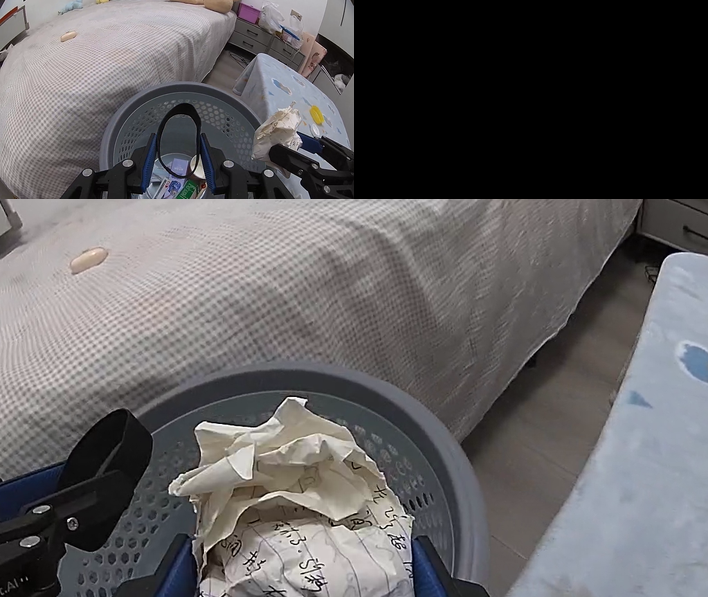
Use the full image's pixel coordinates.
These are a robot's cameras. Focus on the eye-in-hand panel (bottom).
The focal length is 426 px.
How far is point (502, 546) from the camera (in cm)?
59.2
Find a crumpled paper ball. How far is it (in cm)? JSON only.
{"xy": [302, 526], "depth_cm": 10.8}
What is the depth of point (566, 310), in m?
0.714
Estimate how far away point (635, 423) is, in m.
0.200
